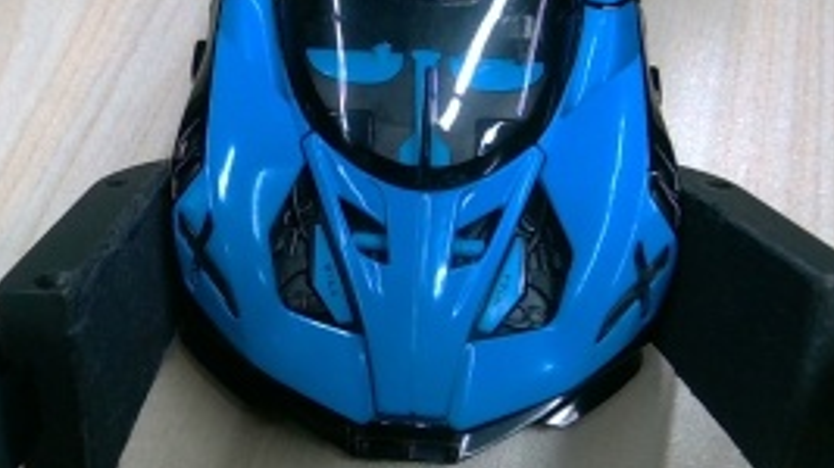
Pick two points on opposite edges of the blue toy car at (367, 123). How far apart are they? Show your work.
Real size ≈ 5.8 cm
Edges: (185, 123), (660, 123)
Apparent size = 660 - 185 = 475 px
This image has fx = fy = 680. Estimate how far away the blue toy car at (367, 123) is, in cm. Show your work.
Depth = focal length * real size / apparent size = 680 * 5.8 / 475 = 8.3 cm
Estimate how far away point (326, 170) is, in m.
0.079
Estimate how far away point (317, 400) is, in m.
0.075
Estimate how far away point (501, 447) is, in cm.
9.7
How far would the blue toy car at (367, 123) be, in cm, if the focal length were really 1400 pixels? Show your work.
Depth = focal length * real size / apparent size = 1400 * 5.8 / 475 = 17.1 cm
